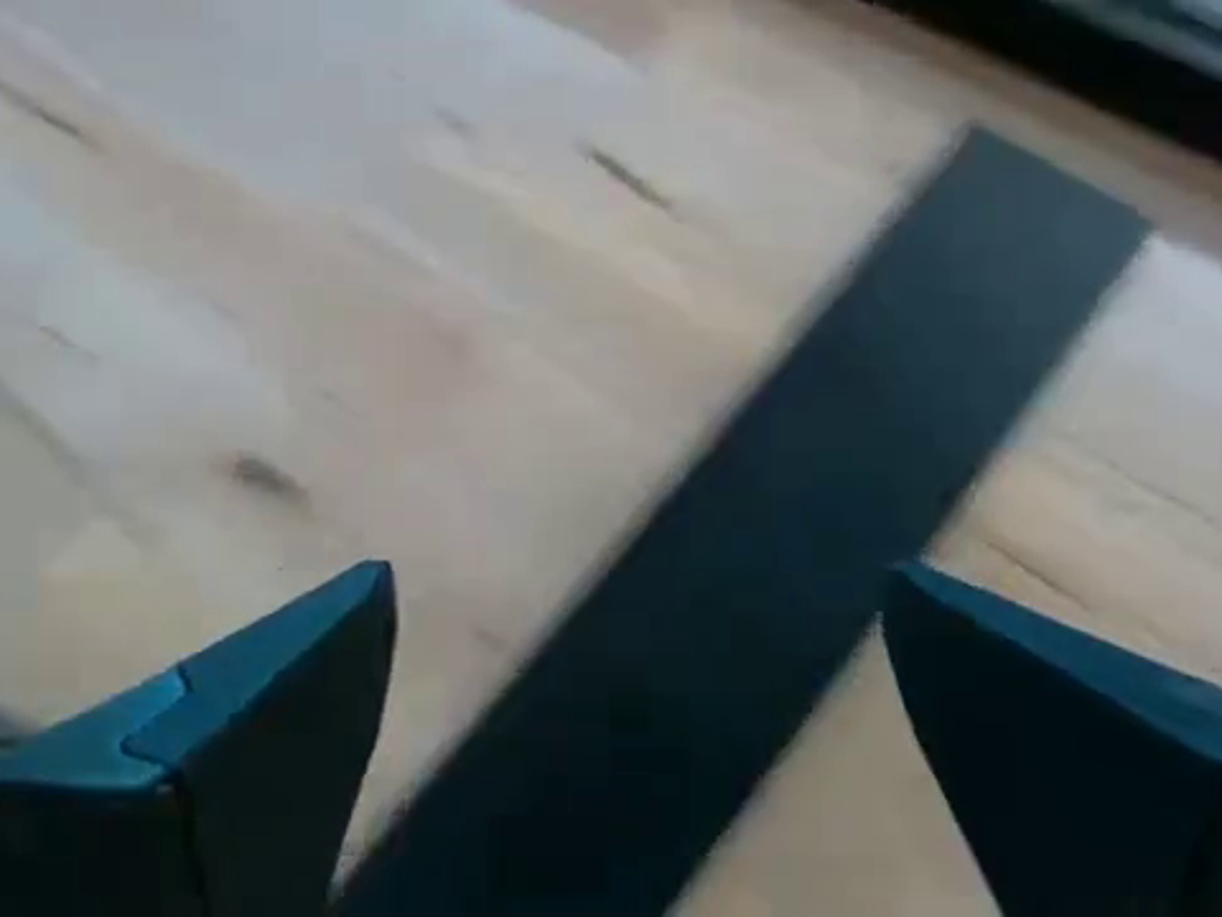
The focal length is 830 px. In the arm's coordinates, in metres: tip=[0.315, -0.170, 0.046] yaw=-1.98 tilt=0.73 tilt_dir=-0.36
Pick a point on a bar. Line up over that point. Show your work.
Bar: pixel (772, 587)
Spot straight below the gripper: (635, 666)
Gap right in the image: about 0.030 m
Gap up in the image: about 0.016 m
Image right, in the arm's axes = (cos(yaw), sin(yaw)) = (cos(-1.98), sin(-1.98)) = (-0.398, -0.917)
Image up, in the arm's axes = (-sin(yaw), cos(yaw)) = (0.917, -0.398)
Move = gap right * image right + gap up * image up = 0.030 * (-0.398, -0.917) + 0.016 * (0.917, -0.398) = (0.003, -0.034) m
Target = tip + move = (0.315, -0.170) + (0.003, -0.034) = (0.318, -0.204) m
Distance to move = sqrt(0.003^2 + (-0.034)^2) = 0.034 m
Lined up to begin with (within 0.02 m)? 0.034 >= 0.02, so no
